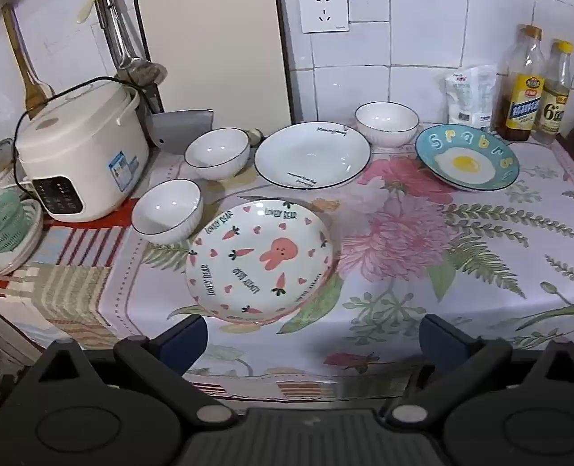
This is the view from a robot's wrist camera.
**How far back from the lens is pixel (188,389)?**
Depth: 7.0 centimetres.

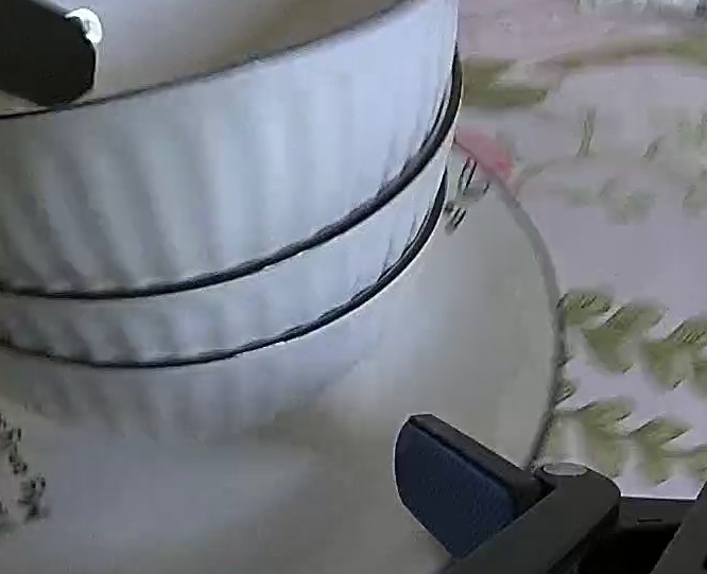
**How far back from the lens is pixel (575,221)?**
Depth: 29.5 centimetres.

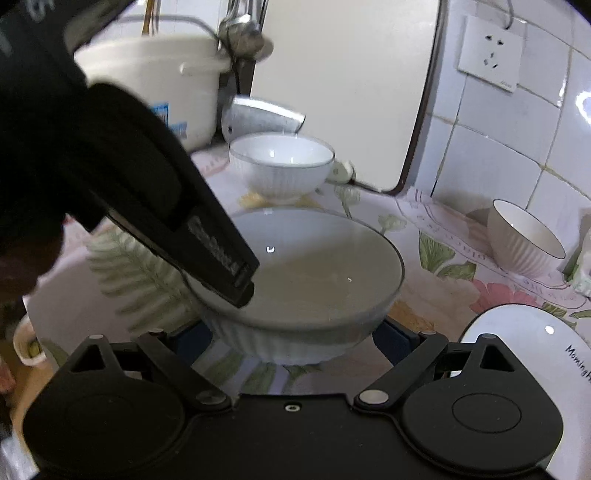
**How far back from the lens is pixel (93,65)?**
Depth: 21.8 centimetres.

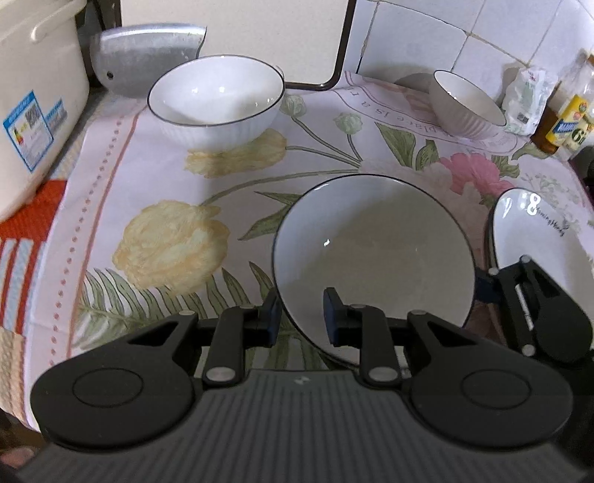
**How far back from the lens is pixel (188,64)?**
Depth: 22.0 centimetres.

